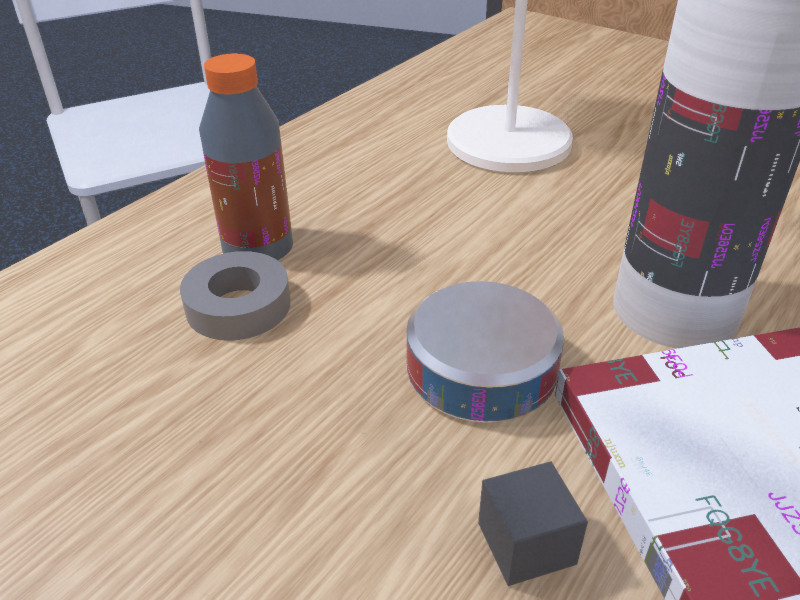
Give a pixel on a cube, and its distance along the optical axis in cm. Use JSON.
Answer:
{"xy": [531, 522], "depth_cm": 31.1}

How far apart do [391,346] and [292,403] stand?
7.0 cm

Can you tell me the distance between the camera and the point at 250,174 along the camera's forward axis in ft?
1.530

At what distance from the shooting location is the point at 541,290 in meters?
0.485

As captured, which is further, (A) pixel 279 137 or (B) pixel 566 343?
(A) pixel 279 137

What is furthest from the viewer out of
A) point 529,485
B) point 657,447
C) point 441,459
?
point 441,459

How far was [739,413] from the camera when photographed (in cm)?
37.2

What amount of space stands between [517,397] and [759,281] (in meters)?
0.214

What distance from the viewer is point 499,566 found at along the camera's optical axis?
33.0cm

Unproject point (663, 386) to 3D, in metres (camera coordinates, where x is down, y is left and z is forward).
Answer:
(0.045, -0.136, 0.387)

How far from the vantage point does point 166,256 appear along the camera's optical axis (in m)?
0.518

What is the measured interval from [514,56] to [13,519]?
46.6 cm

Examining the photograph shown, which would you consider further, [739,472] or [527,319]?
[527,319]

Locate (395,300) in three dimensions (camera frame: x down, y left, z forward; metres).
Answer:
(0.000, 0.003, 0.479)

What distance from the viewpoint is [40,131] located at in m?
2.779

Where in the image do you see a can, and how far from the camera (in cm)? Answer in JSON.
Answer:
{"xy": [484, 351], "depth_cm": 38.9}

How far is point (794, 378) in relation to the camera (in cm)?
39.1

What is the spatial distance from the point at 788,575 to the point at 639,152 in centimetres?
40.4

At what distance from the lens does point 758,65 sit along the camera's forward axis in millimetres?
335
